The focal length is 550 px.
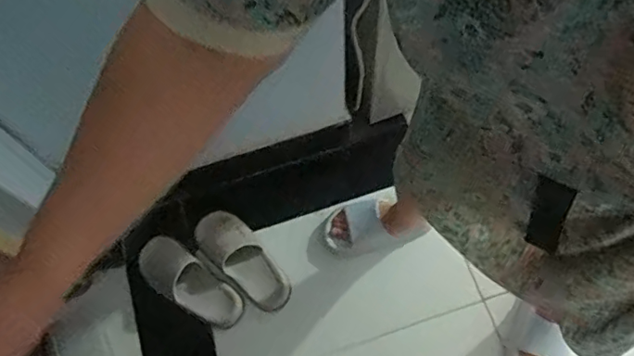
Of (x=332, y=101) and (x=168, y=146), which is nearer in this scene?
(x=168, y=146)

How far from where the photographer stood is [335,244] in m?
1.265

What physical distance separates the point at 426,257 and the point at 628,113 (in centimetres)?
102.3

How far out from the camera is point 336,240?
48.81 inches

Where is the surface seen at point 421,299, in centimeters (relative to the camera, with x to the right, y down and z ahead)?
(24.3, 28.4, 127.0)

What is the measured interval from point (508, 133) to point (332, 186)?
93.8cm

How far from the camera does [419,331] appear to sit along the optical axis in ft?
4.116

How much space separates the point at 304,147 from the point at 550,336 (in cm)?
68.2

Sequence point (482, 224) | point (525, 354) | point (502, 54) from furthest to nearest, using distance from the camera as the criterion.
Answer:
1. point (525, 354)
2. point (482, 224)
3. point (502, 54)

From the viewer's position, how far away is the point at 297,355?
1.242 metres

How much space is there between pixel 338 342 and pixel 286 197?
14.22 inches

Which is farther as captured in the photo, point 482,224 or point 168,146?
point 482,224

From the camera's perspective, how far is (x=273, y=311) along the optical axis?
1249 millimetres

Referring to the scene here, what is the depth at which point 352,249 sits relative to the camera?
1282 millimetres

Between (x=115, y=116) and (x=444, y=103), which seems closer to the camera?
(x=115, y=116)

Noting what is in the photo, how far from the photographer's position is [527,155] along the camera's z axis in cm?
42.0

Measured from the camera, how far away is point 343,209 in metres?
1.298

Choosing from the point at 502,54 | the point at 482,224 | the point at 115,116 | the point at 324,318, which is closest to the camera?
the point at 502,54

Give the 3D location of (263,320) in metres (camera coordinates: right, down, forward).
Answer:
(-0.121, 0.324, 1.241)

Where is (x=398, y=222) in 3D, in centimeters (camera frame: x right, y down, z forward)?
(17.7, 9.6, 119.2)

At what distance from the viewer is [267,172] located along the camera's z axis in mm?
1304

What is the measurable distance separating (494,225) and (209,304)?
67.8 cm

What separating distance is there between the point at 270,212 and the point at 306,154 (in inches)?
6.53
